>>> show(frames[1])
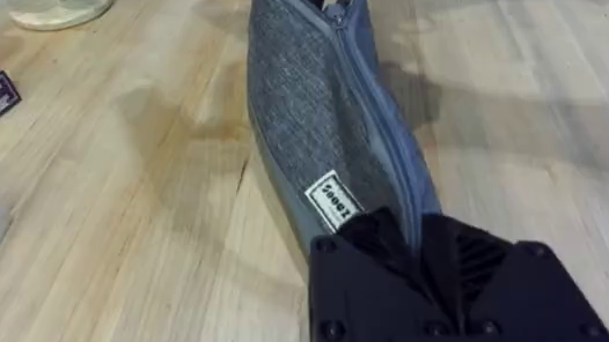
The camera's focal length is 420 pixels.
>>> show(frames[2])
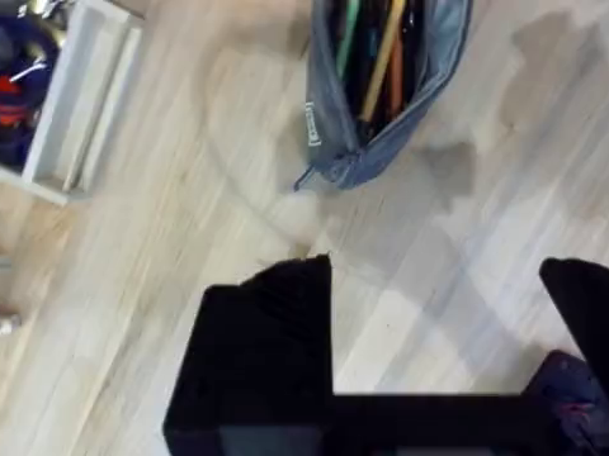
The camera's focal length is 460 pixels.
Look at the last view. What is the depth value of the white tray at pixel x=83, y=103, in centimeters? 44.6 cm.
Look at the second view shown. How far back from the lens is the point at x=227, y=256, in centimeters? 48.7 cm.
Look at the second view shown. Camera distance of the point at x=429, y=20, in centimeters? 36.9 cm.
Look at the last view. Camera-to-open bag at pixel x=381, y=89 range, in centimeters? 40.1 cm.
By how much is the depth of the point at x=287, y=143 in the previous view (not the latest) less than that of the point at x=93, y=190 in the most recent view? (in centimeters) 23.7 cm.
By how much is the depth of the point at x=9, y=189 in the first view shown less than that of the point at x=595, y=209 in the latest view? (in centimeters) 17.0 cm.
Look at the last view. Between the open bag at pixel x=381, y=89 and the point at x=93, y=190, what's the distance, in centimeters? 30.0 cm.
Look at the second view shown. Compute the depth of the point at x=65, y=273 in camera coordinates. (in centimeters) 50.1 cm.
